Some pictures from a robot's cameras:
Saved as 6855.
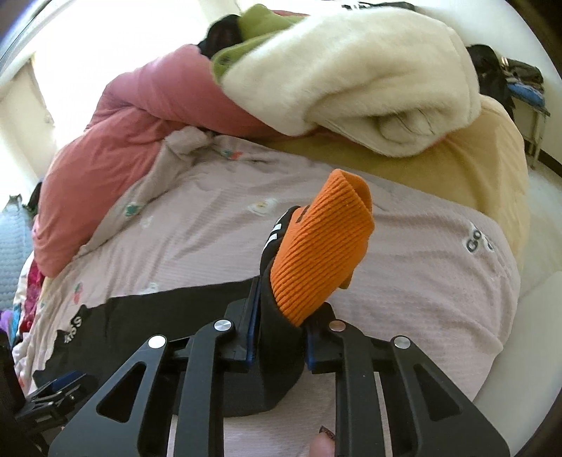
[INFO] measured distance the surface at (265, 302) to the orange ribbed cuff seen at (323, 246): 3.0 cm
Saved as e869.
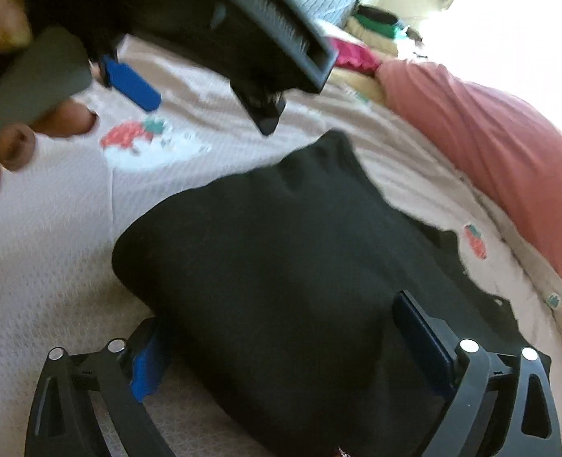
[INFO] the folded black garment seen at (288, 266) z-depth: 11.3 cm
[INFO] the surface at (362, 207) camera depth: 17.3 cm
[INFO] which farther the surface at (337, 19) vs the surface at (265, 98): the surface at (337, 19)
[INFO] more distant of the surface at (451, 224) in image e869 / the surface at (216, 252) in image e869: the surface at (451, 224) in image e869
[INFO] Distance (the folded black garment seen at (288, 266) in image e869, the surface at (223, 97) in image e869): 23.5 cm
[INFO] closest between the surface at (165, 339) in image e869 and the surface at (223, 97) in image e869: the surface at (165, 339) in image e869
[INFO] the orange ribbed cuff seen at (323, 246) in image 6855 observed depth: 7.4 cm
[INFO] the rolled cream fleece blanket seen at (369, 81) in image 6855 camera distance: 15.1 cm
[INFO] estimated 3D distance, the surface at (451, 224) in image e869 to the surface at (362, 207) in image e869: 19.9 cm
